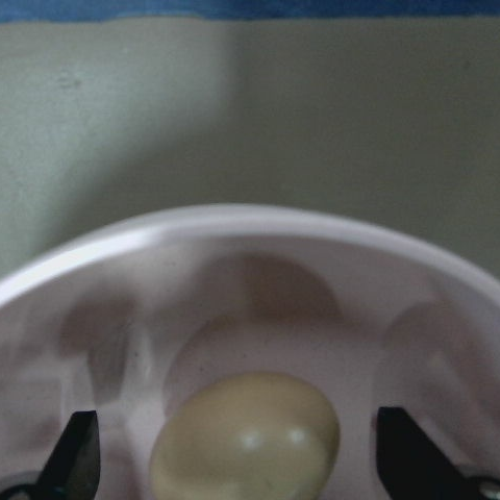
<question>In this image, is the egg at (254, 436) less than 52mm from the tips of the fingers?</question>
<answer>Yes.</answer>
